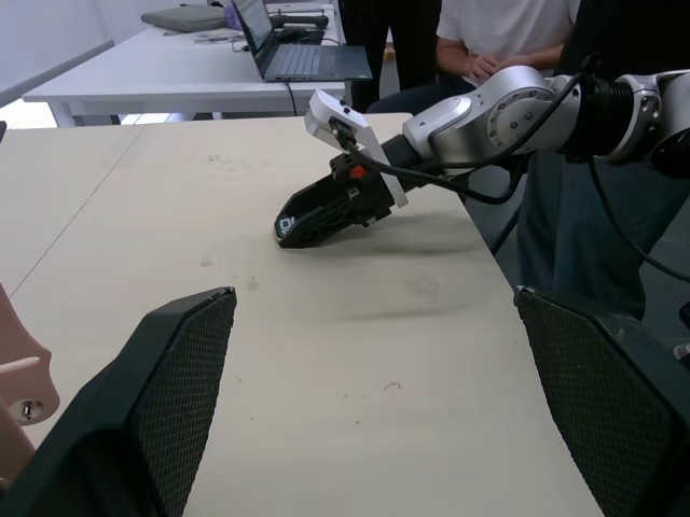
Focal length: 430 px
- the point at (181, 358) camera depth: 2.8 inches
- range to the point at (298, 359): 11.3 inches
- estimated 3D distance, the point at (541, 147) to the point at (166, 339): 13.7 inches
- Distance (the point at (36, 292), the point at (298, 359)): 9.2 inches
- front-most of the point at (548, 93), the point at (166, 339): the point at (166, 339)
